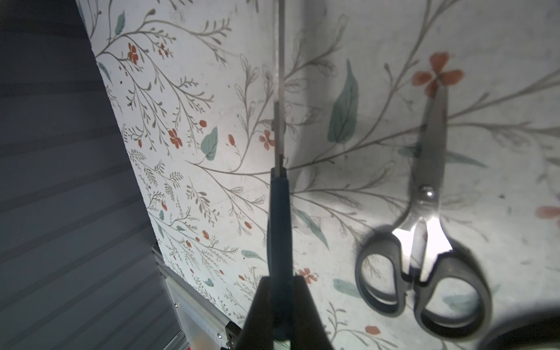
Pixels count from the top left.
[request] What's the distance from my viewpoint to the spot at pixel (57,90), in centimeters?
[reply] approx. 22.2 cm
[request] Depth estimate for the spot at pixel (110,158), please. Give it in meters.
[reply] approx. 0.285 m
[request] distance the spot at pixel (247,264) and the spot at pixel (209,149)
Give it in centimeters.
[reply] approx. 11.3 cm
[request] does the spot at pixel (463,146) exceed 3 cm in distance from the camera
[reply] yep
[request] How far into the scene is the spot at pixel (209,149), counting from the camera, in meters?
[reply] approx. 0.165 m
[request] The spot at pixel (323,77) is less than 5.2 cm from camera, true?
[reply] nope
